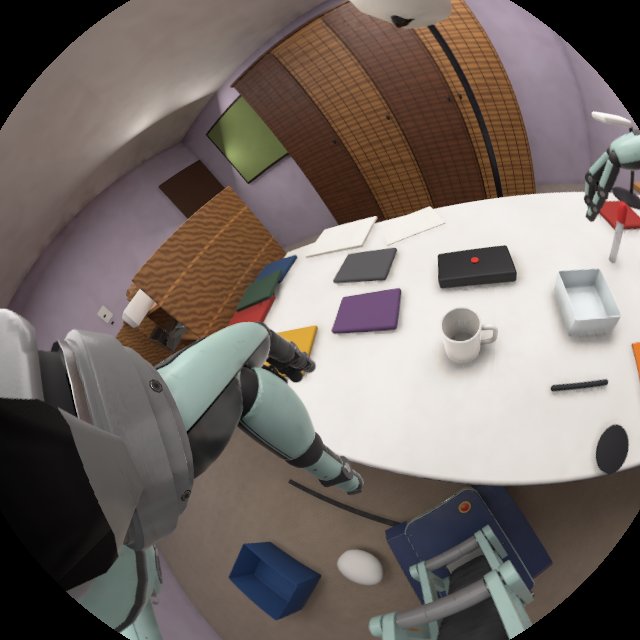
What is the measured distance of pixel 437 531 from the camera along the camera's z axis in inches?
18.89

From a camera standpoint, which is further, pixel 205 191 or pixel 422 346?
pixel 205 191

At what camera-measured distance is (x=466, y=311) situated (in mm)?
376

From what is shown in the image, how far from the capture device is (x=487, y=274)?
438 mm

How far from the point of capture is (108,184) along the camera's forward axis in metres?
1.534

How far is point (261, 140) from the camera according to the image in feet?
7.008

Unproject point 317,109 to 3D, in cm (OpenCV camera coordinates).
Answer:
(-2.3, -196.0, 143.6)

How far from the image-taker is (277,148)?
2.201 meters

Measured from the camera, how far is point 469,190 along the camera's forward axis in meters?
1.579

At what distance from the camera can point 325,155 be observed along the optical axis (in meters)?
1.852

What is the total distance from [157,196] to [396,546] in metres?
3.981

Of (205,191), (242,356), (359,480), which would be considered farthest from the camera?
(205,191)

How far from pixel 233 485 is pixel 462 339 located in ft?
5.912

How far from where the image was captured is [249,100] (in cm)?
142.8

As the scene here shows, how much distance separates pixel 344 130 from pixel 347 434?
2.320 m

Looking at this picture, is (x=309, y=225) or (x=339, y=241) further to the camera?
(x=309, y=225)

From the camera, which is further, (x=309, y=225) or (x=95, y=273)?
(x=309, y=225)

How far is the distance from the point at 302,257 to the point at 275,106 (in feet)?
6.043

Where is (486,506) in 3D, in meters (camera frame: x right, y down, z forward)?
(0.609, 0.682, 0.448)

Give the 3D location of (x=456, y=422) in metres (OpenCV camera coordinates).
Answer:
(0.255, 0.191, 0.334)

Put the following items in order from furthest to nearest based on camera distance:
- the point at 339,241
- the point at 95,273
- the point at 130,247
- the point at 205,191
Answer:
1. the point at 205,191
2. the point at 130,247
3. the point at 95,273
4. the point at 339,241

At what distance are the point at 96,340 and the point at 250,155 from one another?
3.336m

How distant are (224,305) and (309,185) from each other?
228.9cm
